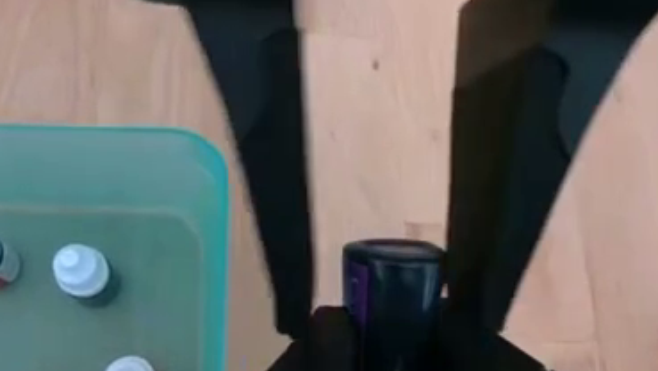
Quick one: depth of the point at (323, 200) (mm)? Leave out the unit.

262

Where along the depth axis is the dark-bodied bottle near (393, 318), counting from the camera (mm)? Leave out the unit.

95

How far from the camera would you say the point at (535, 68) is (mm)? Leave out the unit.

92

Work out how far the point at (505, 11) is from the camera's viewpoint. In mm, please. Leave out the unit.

107

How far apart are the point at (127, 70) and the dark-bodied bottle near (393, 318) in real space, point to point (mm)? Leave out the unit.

213

